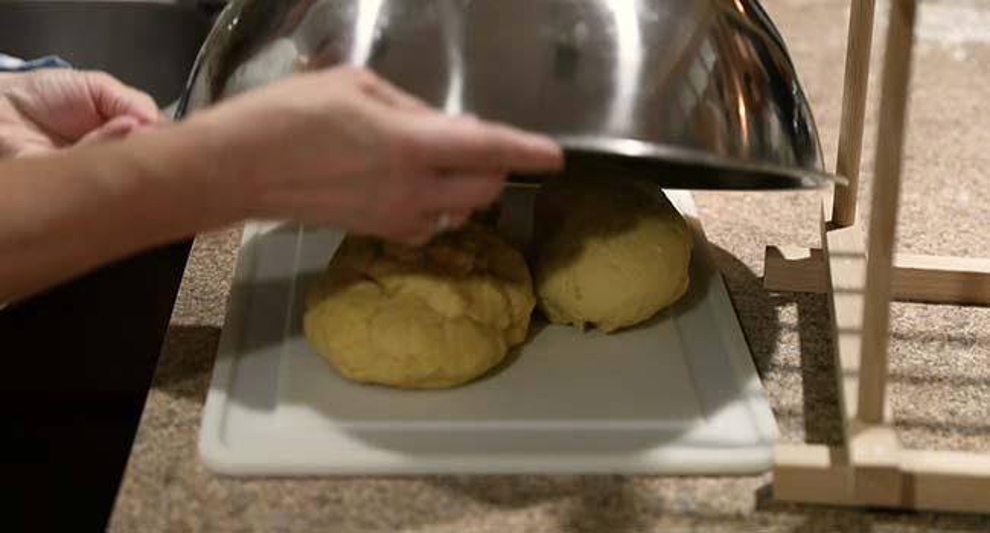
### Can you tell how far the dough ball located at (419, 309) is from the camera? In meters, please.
Around 0.999 meters.

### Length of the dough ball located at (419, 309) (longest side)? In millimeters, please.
About 129 millimeters.

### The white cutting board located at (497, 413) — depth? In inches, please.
The depth is 39.2 inches.

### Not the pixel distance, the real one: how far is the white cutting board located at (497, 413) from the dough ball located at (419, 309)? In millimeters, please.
72 millimeters or so.

